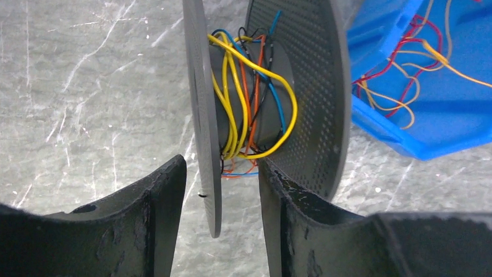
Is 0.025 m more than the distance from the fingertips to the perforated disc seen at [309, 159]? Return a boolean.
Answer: false
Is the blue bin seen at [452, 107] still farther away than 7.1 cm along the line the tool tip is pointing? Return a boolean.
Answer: true
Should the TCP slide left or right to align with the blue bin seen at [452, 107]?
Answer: Confirmed: right.
